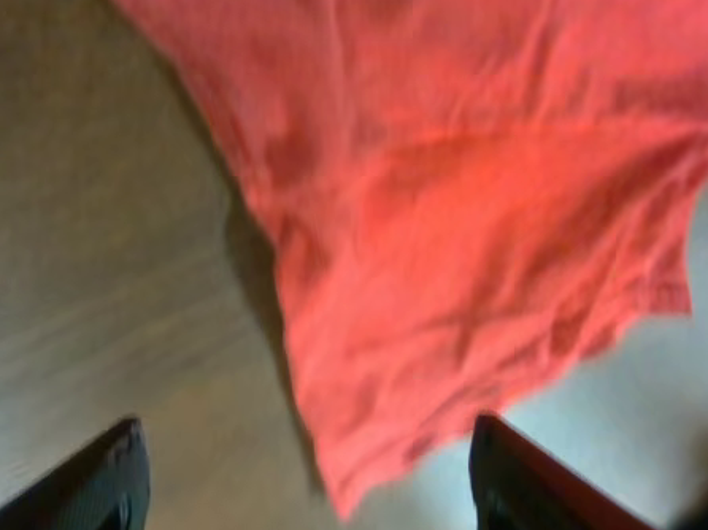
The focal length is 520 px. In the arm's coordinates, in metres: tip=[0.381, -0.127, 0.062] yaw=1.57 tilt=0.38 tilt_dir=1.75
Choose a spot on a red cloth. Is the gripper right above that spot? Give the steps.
Red cloth: at (475, 122)
Spot straight below the gripper: (223, 285)
Offset right in the image ≈ 0.083 m
Offset up in the image ≈ 0.046 m
Image right, in the arm's axes = (cos(yaw), sin(yaw)) = (cos(1.57), sin(1.57)) = (0.001, 1.000)
Image up, in the arm's axes = (-sin(yaw), cos(yaw)) = (-1.000, 0.001)
Move = offset right × image right + offset up × image up = 0.083 × (0.001, 1.000) + 0.046 × (-1.000, 0.001) = (-0.046, 0.083) m
Target = tip + move = (0.381, -0.127) + (-0.046, 0.083) = (0.335, -0.044) m
Length of the move = √((-0.046)² + 0.083²) = 0.095 m
Lined up (within 0.02 m)? 0.095 ≥ 0.02, so no
